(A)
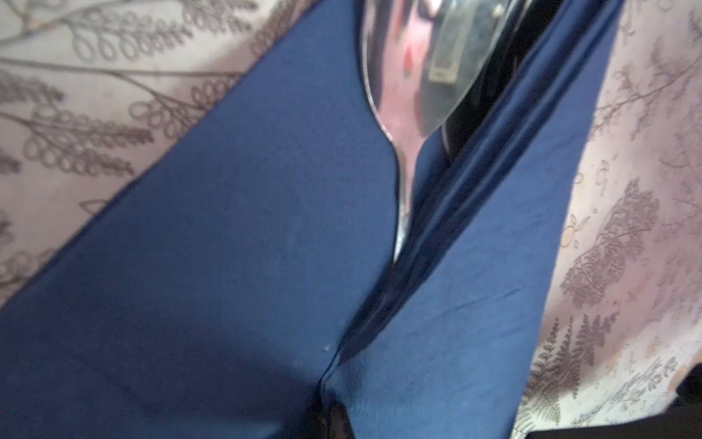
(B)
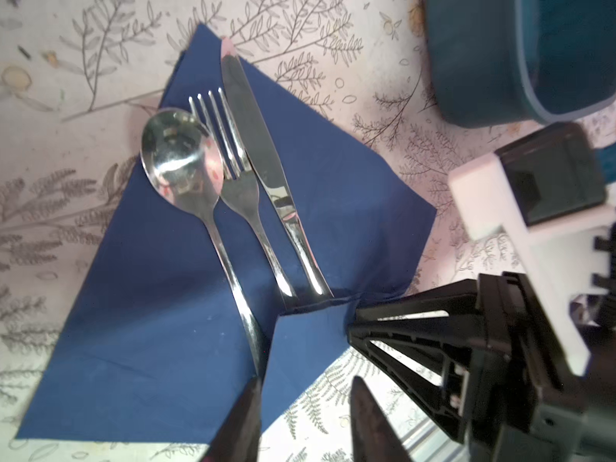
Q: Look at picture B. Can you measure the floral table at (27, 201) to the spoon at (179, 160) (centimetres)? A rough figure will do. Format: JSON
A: {"result_cm": 6}
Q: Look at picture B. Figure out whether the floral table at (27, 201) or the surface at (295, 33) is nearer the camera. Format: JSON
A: {"result": "floral table at (27, 201)"}
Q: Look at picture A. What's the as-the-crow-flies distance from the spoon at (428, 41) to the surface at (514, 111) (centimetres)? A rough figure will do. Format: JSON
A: {"result_cm": 3}
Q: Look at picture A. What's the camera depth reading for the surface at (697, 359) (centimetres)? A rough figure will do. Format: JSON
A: {"result_cm": 30}
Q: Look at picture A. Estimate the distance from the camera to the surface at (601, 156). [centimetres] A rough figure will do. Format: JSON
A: {"result_cm": 13}
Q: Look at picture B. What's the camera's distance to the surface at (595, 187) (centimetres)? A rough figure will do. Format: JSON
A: {"result_cm": 9}
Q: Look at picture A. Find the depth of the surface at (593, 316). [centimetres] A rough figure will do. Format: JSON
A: {"result_cm": 17}
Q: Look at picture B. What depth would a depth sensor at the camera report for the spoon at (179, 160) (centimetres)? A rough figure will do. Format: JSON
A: {"result_cm": 12}
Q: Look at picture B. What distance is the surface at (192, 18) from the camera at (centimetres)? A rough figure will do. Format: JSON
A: {"result_cm": 13}
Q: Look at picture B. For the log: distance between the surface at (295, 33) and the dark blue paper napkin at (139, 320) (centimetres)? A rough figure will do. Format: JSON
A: {"result_cm": 17}
